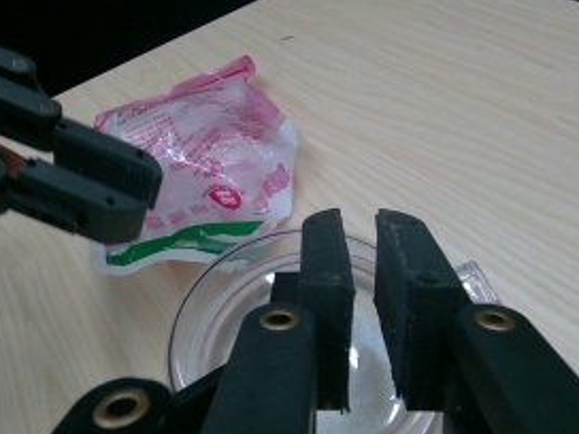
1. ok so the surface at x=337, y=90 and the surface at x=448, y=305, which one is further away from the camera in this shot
The surface at x=337, y=90
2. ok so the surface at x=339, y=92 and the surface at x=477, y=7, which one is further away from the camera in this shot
The surface at x=477, y=7
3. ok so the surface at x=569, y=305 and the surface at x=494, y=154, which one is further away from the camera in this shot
The surface at x=494, y=154
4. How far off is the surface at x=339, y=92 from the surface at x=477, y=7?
About 19.0 centimeters
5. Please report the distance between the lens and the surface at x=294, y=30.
About 48.5 centimeters
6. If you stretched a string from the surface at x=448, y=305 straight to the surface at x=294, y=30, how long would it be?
About 46.2 centimeters
